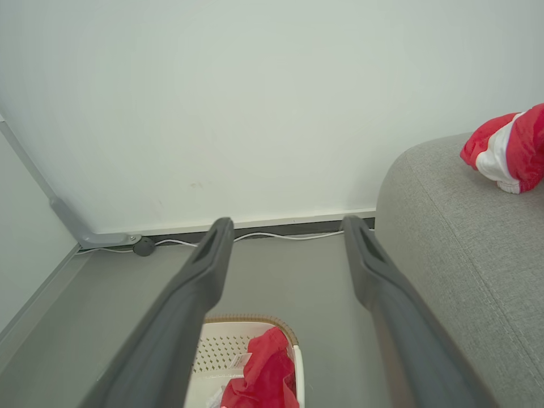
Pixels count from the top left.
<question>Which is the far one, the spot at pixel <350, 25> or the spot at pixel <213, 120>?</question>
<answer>spot at pixel <213, 120></answer>
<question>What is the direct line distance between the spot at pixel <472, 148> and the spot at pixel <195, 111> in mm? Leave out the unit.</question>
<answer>514</answer>
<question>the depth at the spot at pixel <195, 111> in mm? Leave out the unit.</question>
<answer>609</answer>
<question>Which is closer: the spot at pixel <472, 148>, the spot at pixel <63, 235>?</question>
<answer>spot at pixel <472, 148></answer>
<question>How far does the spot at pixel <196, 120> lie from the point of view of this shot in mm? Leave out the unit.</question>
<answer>622</answer>
